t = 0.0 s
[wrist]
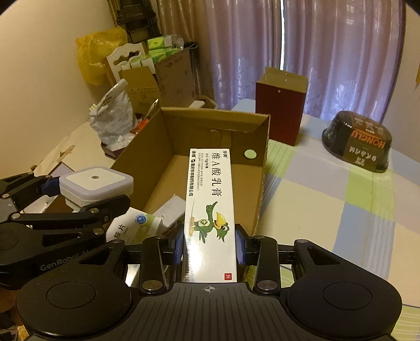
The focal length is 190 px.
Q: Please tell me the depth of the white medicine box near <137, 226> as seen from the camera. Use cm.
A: The camera is 27.1 centimeters from the white medicine box near <137, 226>.
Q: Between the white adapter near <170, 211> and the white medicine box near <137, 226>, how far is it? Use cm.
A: About 7.6 centimeters, straight-line.
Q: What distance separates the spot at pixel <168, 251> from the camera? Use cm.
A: About 9.3 centimeters from the camera.
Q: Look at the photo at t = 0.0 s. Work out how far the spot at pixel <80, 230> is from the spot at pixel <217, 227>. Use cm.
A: Somewhere around 8.9 centimeters.
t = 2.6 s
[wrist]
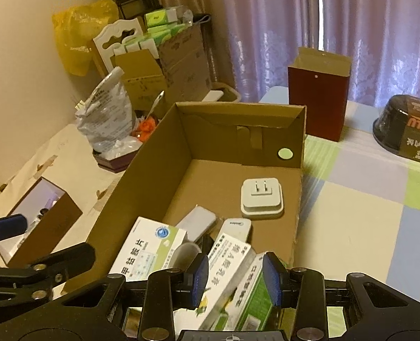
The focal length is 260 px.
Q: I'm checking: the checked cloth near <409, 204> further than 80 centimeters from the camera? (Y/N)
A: N
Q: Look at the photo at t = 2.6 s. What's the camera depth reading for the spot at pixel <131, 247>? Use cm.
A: 31.2 centimeters or so.
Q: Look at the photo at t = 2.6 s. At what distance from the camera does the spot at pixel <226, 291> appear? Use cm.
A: Approximately 24.8 centimeters.
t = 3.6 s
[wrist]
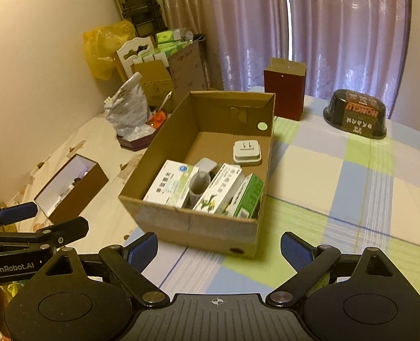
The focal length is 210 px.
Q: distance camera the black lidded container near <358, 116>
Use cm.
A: 48.8 centimeters.
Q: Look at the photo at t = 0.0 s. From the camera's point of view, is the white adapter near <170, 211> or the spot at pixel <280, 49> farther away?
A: Looks like the spot at pixel <280, 49>.
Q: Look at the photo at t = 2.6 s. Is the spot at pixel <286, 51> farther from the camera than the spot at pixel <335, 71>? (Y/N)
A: Y
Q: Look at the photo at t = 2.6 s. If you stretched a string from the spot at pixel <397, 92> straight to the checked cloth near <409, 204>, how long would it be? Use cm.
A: About 119.5 centimeters apart.
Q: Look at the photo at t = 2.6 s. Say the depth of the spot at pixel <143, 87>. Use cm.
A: The depth is 109.8 centimeters.
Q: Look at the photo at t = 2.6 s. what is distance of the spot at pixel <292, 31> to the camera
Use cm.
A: The camera is 130.9 centimeters from the spot at pixel <292, 31>.
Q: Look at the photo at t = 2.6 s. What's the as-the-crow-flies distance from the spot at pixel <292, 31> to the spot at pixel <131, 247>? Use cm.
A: Best guess: 145.4 centimeters.
